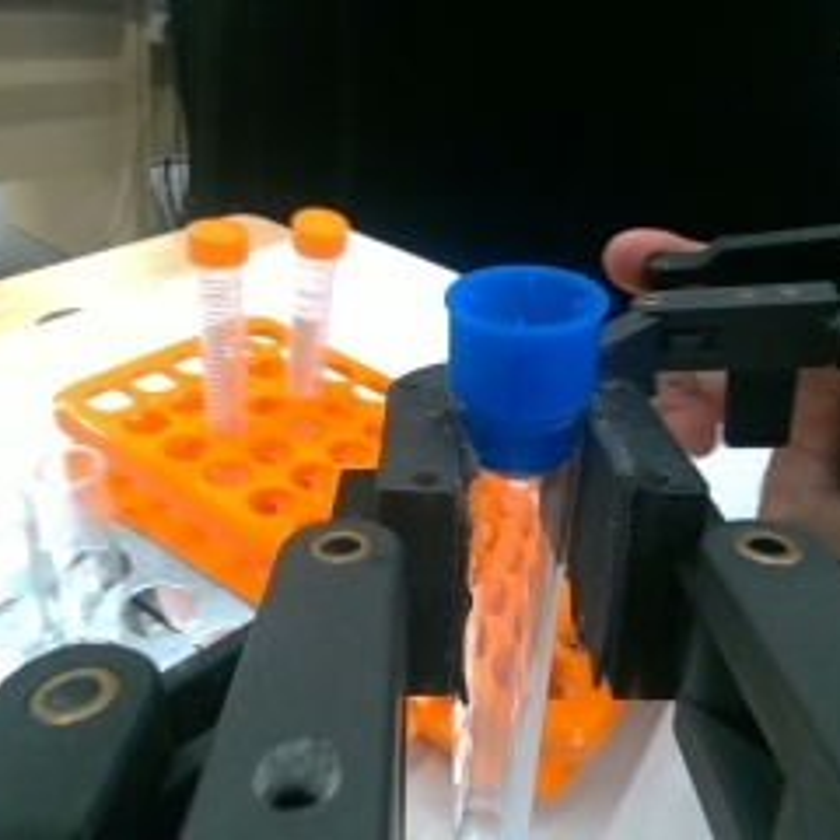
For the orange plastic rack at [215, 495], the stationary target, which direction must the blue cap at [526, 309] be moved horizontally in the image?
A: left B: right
A
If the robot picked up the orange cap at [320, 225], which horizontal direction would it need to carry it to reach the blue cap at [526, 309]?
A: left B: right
B
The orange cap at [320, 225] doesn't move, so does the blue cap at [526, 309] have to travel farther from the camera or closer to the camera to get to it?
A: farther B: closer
A
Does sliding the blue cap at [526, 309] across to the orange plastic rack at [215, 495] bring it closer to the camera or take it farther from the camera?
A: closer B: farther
B
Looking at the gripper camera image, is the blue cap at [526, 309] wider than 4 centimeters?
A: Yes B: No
B
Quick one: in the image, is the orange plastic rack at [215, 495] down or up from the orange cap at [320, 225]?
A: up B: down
B
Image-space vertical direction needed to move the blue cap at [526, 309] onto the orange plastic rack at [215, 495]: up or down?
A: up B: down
B
